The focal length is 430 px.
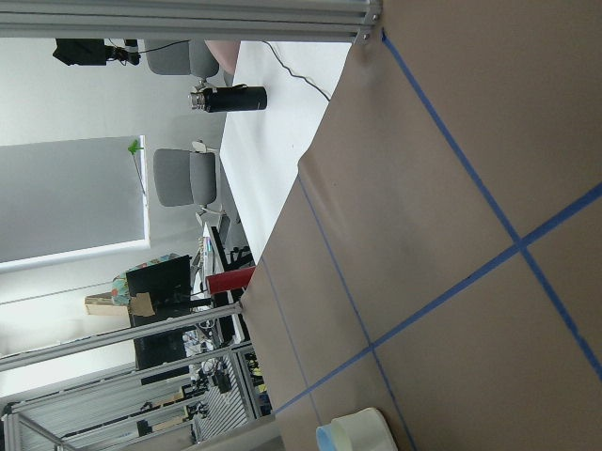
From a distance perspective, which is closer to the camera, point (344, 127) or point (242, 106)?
point (344, 127)

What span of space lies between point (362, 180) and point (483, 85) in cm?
28.2

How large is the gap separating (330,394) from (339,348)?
15.5cm

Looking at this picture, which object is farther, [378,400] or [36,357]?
[36,357]

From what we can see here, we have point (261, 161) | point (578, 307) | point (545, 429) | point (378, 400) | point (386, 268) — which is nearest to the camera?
point (578, 307)

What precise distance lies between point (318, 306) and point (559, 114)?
2.205 ft

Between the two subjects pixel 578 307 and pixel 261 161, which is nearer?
pixel 578 307

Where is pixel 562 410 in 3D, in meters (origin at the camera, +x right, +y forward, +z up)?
(0.274, 0.456, -0.197)

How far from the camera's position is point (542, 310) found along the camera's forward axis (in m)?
0.46

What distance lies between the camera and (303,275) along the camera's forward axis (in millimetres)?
1027

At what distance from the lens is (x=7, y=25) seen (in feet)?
1.47

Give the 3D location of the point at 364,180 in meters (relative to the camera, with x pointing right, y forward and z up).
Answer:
(0.104, 0.724, 0.072)

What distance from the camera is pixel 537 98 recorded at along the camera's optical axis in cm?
42.4

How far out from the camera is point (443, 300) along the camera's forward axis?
23.53 inches

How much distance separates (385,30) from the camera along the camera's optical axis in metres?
0.61

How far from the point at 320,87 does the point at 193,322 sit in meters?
0.94

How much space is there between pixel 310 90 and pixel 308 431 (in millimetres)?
904

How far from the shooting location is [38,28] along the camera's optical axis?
1.510 ft

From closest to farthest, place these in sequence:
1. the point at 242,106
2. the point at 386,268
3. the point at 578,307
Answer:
the point at 578,307, the point at 386,268, the point at 242,106

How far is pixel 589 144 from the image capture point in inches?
15.25

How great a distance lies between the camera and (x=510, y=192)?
471 mm

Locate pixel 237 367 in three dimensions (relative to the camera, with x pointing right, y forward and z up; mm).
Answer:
(-313, 2104, -696)
